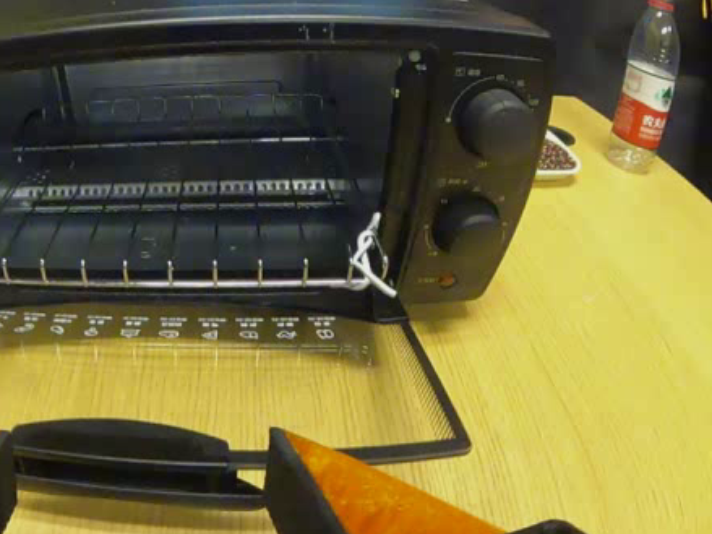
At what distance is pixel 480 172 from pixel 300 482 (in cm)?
19.1

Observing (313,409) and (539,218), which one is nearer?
(313,409)

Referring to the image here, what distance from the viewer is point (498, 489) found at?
8.98 inches

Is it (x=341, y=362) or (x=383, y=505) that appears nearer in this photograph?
(x=383, y=505)

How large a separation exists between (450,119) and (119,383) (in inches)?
8.37

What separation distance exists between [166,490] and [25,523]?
0.075 metres

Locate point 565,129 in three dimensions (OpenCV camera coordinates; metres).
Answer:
(0.253, -0.167, 0.562)

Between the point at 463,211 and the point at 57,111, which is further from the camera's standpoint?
the point at 57,111

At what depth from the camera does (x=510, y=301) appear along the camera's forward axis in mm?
331

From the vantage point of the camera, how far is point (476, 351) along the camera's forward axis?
0.295 metres

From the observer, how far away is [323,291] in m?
0.277

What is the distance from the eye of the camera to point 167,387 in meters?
0.242

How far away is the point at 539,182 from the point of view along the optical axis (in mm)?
452

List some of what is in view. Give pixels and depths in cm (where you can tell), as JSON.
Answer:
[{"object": "small dish", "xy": [557, 156], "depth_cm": 46.8}, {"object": "round wooden worktop", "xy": [628, 331]}]

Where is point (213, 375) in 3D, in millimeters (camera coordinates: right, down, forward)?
(-68, 63, 253)

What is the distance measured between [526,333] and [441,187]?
119mm

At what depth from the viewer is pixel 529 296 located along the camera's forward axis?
0.336m

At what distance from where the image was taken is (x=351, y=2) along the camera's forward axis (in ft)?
0.729
